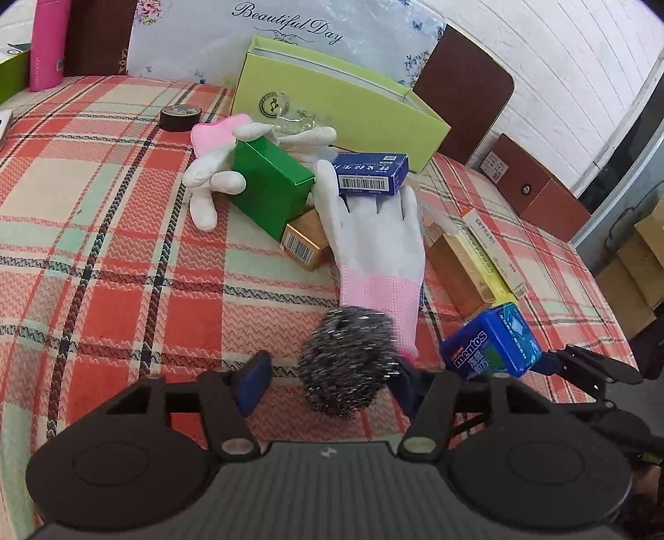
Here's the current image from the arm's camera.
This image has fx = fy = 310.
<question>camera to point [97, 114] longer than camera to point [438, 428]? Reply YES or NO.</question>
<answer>YES</answer>
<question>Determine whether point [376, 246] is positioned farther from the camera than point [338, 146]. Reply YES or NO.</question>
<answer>NO</answer>
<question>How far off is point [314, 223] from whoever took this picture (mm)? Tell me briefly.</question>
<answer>Around 223 millimeters.</answer>
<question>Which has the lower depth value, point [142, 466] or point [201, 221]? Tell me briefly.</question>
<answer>The nearer one is point [142, 466].</answer>
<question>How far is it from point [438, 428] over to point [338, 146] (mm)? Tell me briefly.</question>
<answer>Just about 369 millimeters.</answer>
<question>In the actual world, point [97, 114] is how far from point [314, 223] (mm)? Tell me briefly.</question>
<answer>It's about 295 millimeters.</answer>
